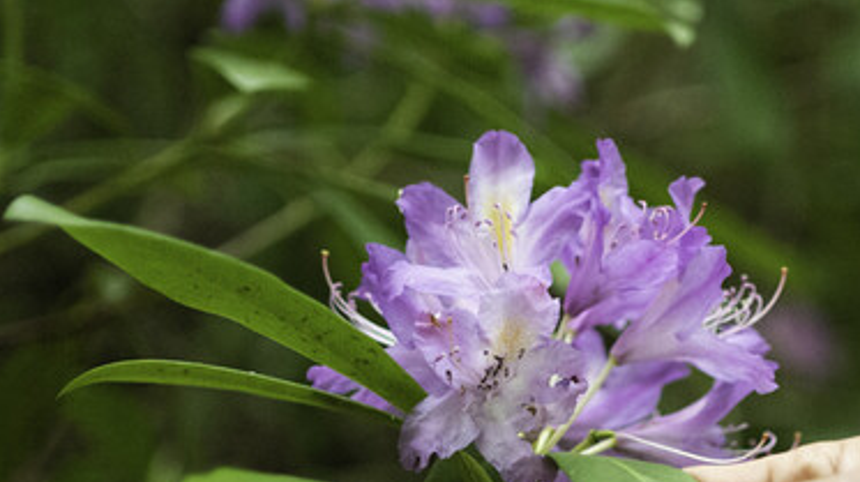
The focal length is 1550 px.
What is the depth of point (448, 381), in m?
0.317
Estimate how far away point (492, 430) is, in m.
0.319
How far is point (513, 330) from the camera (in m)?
0.318
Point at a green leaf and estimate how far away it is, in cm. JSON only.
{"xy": [231, 298], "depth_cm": 31.3}
